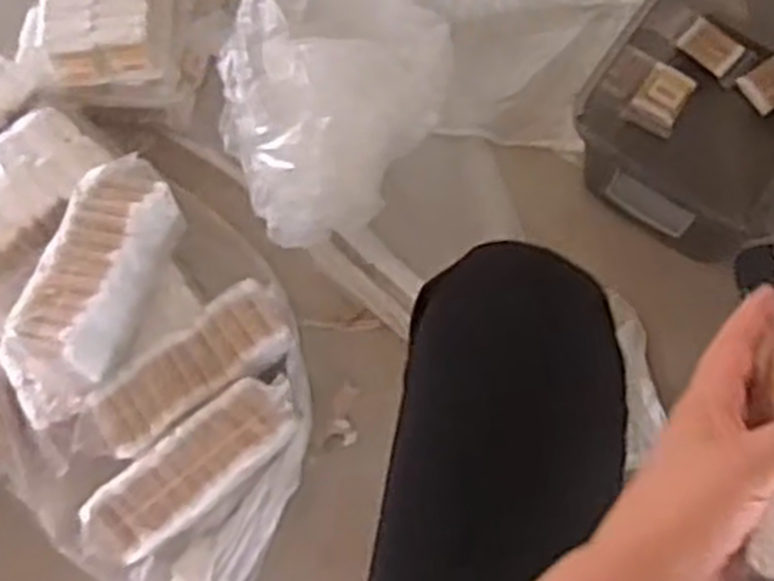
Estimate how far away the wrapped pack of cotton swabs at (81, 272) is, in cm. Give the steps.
Edges: (149, 164), (44, 361)
Real size ≈ 22.7 cm
Size in pixels = √((149 - 44)² + (361 - 164)²) = 223 px
Focal length ≈ 950 px
Distance from the camera = focal length × real size / size in pixels = 950 × 22.7 / 223 = 96.7 cm
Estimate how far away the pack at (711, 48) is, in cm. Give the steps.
Edges: (685, 29), (736, 67)
Real size ≈ 8.3 cm
Size in pixels = √((736 - 685)² + (67 - 29)²) = 64 px
Distance from the camera = focal length × real size / size in pixels = 950 × 8.3 / 64 = 123.2 cm
